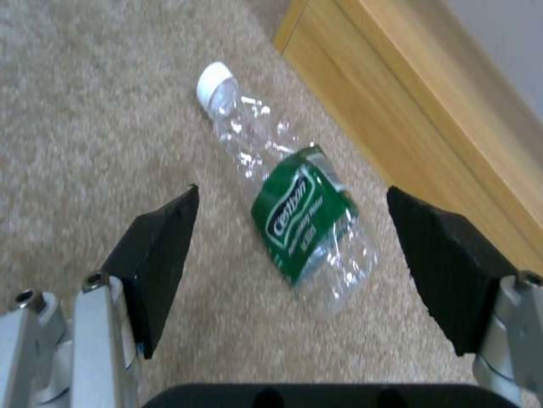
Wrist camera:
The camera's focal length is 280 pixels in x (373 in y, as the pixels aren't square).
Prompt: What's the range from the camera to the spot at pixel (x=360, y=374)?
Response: 20.7 centimetres.

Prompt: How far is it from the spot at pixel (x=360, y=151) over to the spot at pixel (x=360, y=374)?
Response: 19.3 centimetres.

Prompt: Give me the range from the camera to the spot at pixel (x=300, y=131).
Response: 28.8 centimetres.

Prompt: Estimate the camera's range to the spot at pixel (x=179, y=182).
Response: 19.8 centimetres.

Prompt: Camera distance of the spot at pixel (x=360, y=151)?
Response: 32.9 centimetres.

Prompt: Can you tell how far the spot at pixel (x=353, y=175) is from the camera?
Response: 30.6 centimetres.

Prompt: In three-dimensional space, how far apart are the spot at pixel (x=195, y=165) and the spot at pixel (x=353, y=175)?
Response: 17.7 centimetres.

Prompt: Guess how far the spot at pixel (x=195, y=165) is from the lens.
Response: 21.1 centimetres.

